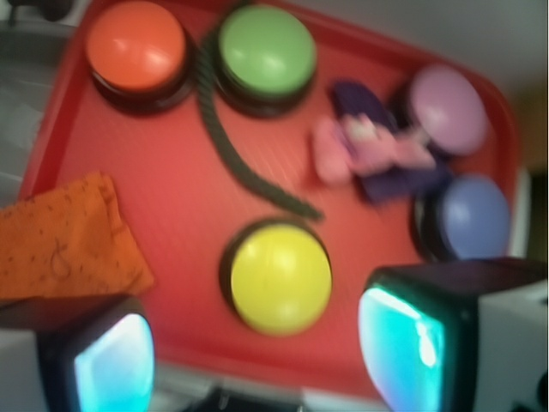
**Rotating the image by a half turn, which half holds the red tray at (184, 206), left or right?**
right

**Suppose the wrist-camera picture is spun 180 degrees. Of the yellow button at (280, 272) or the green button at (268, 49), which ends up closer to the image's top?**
the yellow button

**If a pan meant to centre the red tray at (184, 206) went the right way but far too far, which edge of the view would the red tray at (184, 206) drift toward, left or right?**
right

